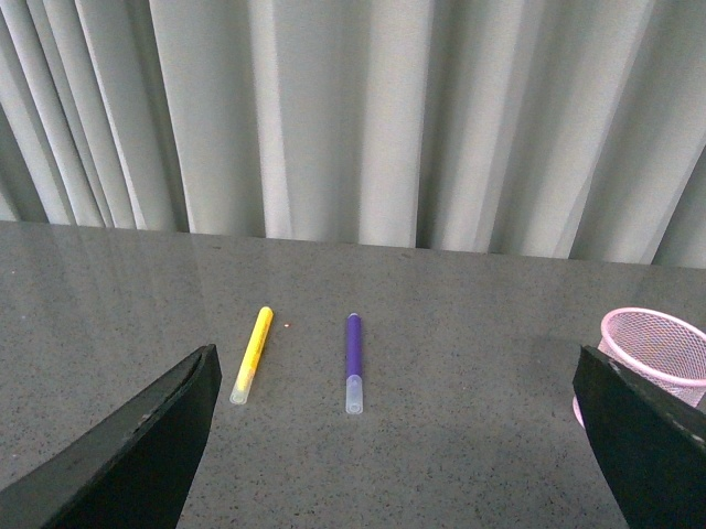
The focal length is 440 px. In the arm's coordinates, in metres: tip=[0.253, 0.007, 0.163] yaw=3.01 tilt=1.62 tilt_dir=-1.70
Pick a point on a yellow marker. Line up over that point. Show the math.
Yellow marker: at (238, 397)
Where the gripper would land: below the image
Offset right in the image ≈ -0.110 m
Offset up in the image ≈ 0.229 m
Image right, in the arm's axes = (cos(yaw), sin(yaw)) = (cos(3.01), sin(3.01)) = (-0.991, 0.131)
Image up, in the arm's axes = (-sin(yaw), cos(yaw)) = (-0.131, -0.991)
Move = offset right × image right + offset up × image up = -0.110 × (-0.991, 0.131) + 0.229 × (-0.131, -0.991) = (0.079, -0.241) m
Goal = tip + move = (0.253, 0.007) + (0.079, -0.241) = (0.332, -0.234) m
Length of the move = √(0.079² + (-0.241)²) = 0.254 m
Already lined up (within 0.02 m)? 0.254 ≥ 0.02, so no
